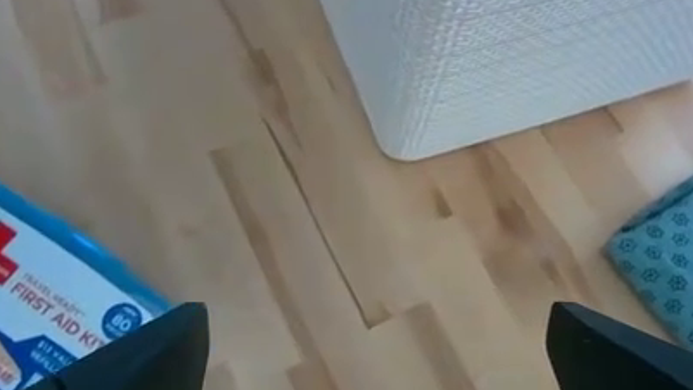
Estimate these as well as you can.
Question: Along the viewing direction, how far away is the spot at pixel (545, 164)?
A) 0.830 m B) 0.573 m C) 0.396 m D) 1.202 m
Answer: C

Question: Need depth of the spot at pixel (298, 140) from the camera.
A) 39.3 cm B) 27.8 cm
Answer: A

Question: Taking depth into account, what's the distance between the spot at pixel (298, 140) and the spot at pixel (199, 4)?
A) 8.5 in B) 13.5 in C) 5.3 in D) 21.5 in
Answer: C

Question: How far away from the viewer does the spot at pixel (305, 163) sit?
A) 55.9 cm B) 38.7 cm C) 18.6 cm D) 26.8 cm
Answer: B

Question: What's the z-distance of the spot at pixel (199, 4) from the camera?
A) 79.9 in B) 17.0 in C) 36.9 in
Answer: B

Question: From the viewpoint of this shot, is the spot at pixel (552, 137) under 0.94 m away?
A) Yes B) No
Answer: A

